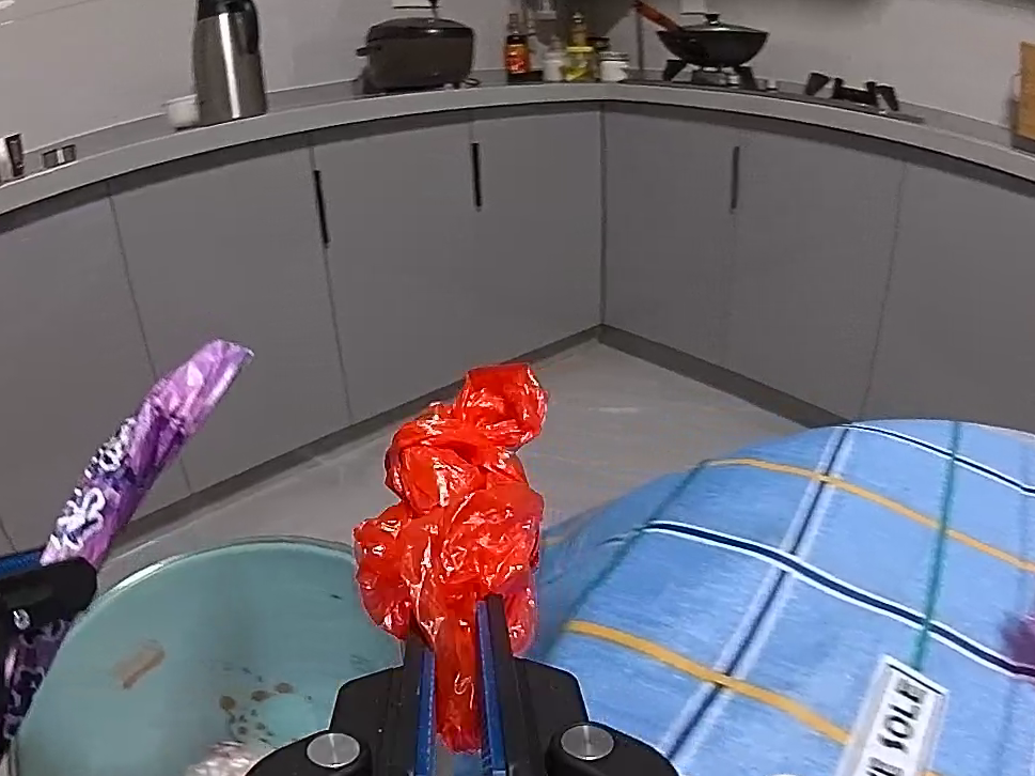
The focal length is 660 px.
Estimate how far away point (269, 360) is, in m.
1.299
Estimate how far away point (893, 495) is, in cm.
31.3
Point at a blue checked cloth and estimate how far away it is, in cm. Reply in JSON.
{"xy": [795, 562], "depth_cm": 28.1}
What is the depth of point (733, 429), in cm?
151.1
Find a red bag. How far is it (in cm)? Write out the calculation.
Position in the image: (456, 543)
Opposite edges: (355, 548), (537, 560)
Apparent size = √((537 − 355)² + (560 − 548)²) = 182 px
Actual size ≈ 4.0 cm
Depth = focal length × actual size / apparent size = 660 × 4.0 / 182 = 14.5 cm
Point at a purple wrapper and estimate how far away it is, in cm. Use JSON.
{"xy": [147, 441], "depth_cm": 21.4}
